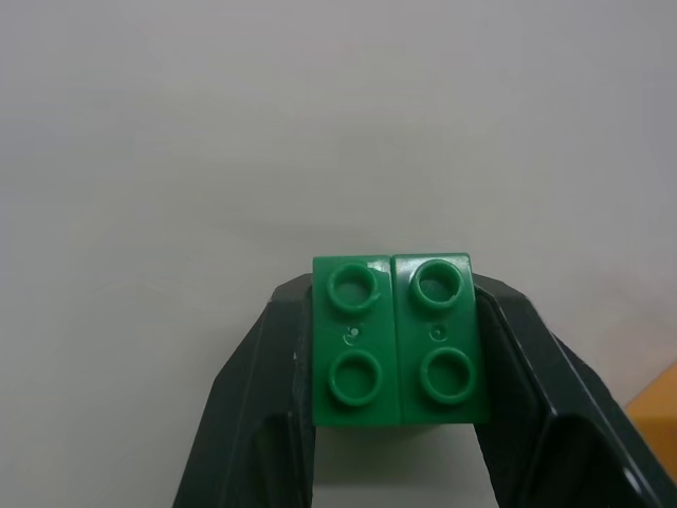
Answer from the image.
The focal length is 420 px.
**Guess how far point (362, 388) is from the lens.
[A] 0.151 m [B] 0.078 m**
[B]

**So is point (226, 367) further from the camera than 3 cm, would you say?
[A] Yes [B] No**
[A]

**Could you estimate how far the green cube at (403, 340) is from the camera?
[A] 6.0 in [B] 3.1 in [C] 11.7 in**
[B]

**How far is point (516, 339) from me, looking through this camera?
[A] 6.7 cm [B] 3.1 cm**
[A]

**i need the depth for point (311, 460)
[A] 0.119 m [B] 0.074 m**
[B]

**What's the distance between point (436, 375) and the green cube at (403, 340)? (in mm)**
9 mm.

